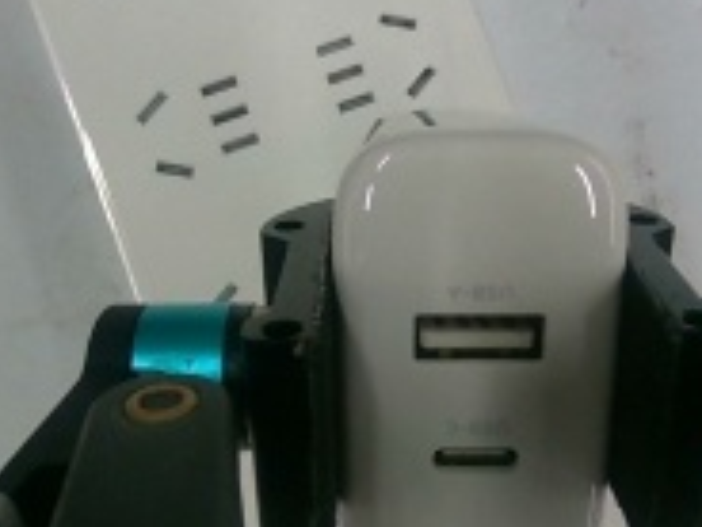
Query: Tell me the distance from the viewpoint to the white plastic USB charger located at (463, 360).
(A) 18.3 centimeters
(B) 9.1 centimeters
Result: B
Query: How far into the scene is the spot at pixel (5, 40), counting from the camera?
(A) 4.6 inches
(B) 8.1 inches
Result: B
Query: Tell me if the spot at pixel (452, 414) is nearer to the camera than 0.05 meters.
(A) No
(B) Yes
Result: A
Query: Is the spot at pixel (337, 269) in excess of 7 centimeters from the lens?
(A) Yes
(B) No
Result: A
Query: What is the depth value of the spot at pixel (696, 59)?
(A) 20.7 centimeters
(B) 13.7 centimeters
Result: A
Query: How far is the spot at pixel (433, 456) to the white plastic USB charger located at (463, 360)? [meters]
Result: 0.012 meters
